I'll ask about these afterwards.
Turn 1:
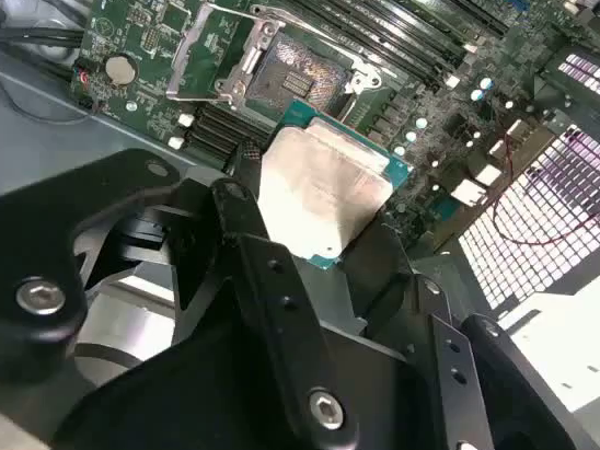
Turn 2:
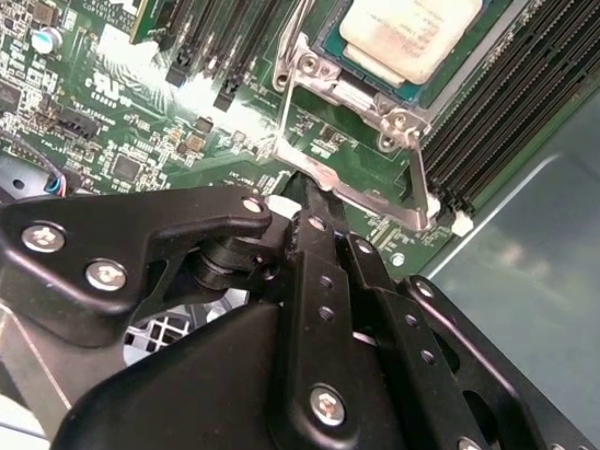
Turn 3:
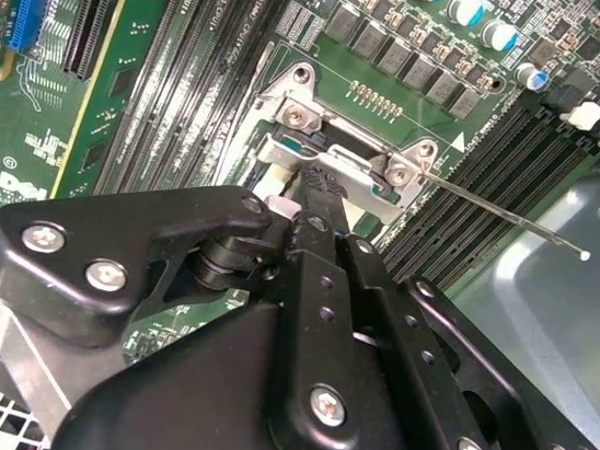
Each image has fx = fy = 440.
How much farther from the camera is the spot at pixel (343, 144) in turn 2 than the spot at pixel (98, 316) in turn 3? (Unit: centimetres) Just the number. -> 13.8
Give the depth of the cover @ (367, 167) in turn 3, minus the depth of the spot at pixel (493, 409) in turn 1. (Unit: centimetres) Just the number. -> 6.1
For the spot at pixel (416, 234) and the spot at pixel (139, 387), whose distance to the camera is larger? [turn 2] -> spot at pixel (416, 234)
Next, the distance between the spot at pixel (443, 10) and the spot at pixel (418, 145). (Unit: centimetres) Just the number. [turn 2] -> 5.7
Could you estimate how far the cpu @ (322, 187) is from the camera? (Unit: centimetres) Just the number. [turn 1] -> 14.3
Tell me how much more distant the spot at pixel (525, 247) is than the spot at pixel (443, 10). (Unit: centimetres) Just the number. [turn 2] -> 2.8
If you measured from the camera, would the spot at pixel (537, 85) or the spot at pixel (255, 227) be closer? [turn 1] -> spot at pixel (255, 227)
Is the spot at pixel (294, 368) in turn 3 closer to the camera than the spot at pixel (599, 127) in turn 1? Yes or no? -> Yes.
